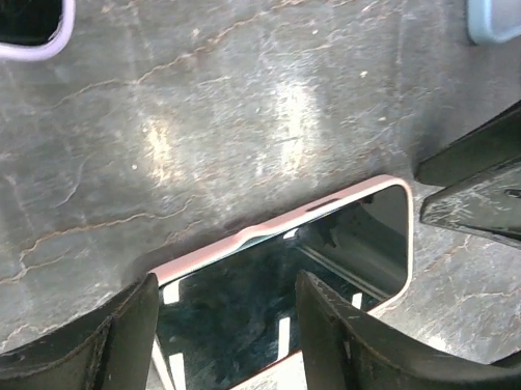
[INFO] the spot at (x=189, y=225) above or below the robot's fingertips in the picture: Above.
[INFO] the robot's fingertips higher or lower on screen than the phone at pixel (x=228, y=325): Higher.
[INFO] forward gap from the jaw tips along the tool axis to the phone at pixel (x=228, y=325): 0.006 m.
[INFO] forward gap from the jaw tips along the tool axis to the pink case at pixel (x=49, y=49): 0.041 m.
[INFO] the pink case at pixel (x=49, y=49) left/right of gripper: Left.
